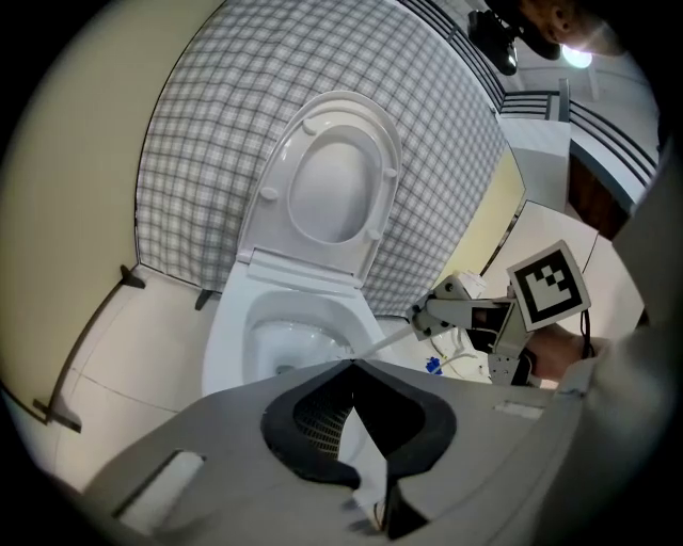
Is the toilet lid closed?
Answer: No, it's raised.
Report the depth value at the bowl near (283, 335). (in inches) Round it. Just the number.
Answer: 17
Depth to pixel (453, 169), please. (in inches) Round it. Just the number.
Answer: 27
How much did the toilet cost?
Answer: The photo doesn't show its price, so I can't tell.
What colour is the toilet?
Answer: White
